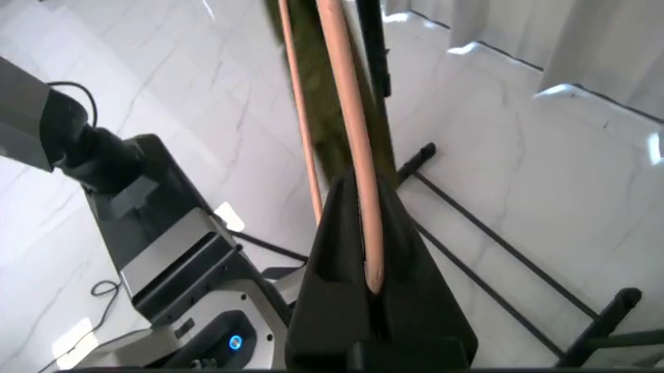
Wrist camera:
Query: Estimate depth: the spot at pixel (578, 121). In metres, please.
Result: 1.15
Query: Compared with the spot at pixel (99, 86), is the spot at pixel (477, 155) farther from the camera? True or false?
Result: False.
Query: How far back from the lens is the spot at pixel (218, 154)? In metres, please.
Result: 1.57
Query: Of the spot at pixel (532, 169) and the spot at pixel (422, 31), is the latter farther from the camera? True or false?
Result: True.
Query: the depth at the spot at pixel (535, 171)? In metres, please.
Result: 1.12
